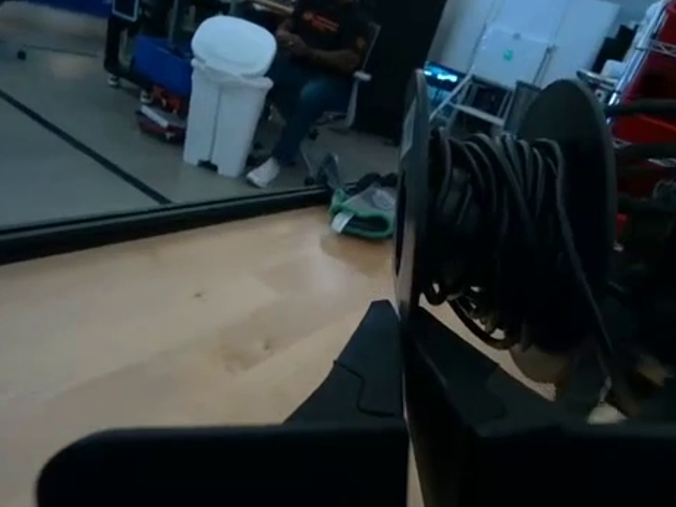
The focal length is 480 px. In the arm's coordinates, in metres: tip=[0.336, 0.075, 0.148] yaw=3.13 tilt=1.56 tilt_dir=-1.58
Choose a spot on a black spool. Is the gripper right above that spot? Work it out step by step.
Black spool: pixel (521, 216)
Spot straight below the gripper: (406, 329)
Gap right in the picture ≈ 0.016 m
Gap up in the picture ≈ 0.009 m
Picture right, in the arm's axes = (cos(yaw), sin(yaw)) = (cos(3.13), sin(3.13)) = (-1.000, 0.012)
Picture up, in the arm's axes = (-sin(yaw), cos(yaw)) = (-0.012, -1.000)
Move = gap right × picture right + gap up × picture up = 0.016 × (-1.000, 0.012) + 0.009 × (-0.012, -1.000) = (-0.016, -0.009) m
New position = tip + move = (0.336, 0.075) + (-0.016, -0.009) = (0.320, 0.066) m
Distance to move = √((-0.016)² + (-0.009)²) = 0.018 m
Lined up (within 0.02 m)? 0.018 < 0.02, so yes
